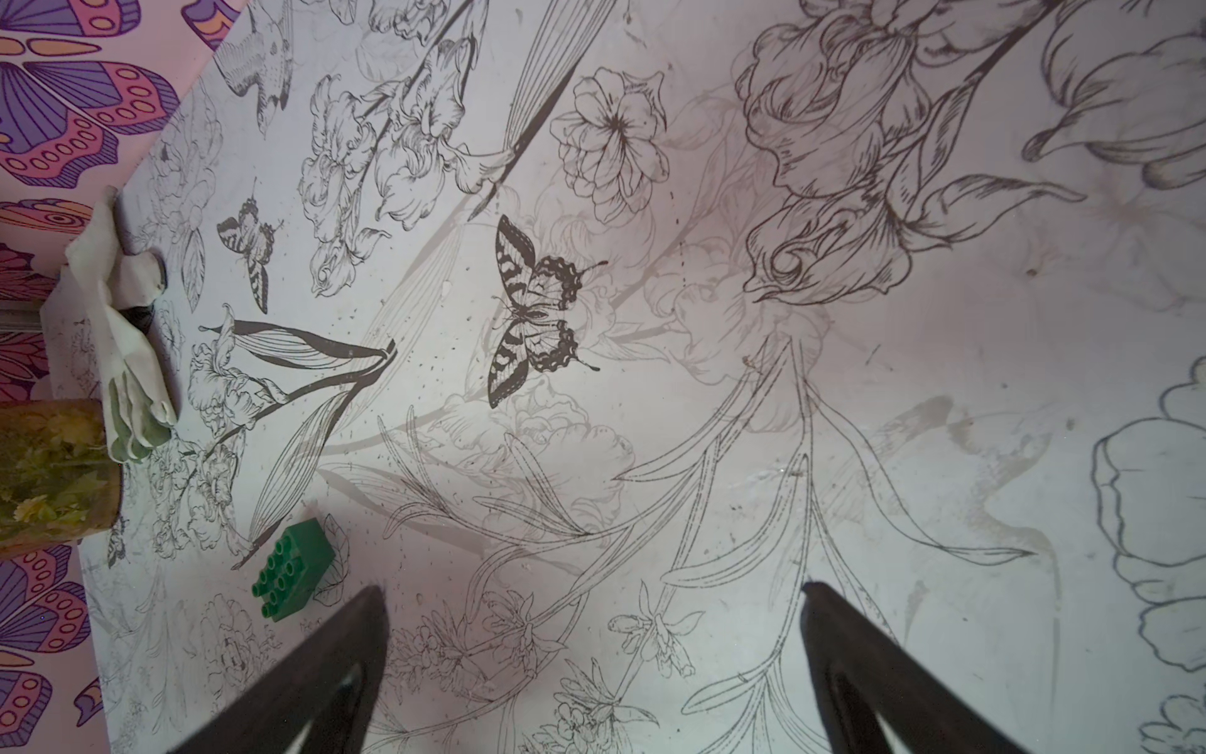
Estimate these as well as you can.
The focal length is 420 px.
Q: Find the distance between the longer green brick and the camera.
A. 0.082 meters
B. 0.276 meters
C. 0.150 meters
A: B.
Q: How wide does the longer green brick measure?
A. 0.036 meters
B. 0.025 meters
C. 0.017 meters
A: A.
